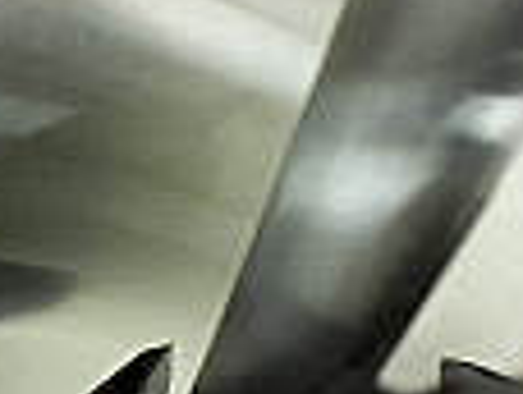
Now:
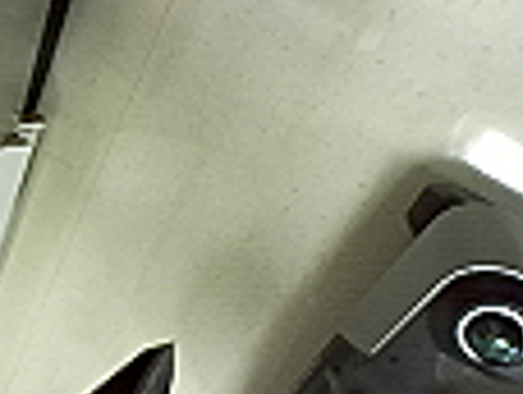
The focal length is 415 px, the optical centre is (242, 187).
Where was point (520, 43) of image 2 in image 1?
out of view
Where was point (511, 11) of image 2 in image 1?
out of view
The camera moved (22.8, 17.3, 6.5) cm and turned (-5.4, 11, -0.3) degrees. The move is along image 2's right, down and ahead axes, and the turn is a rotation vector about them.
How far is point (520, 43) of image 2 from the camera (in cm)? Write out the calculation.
In image 1: out of view, so can't triangulate
Depth: about 54.7 cm
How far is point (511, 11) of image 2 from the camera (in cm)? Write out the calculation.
In image 1: out of view, so can't triangulate
Depth: about 54.3 cm
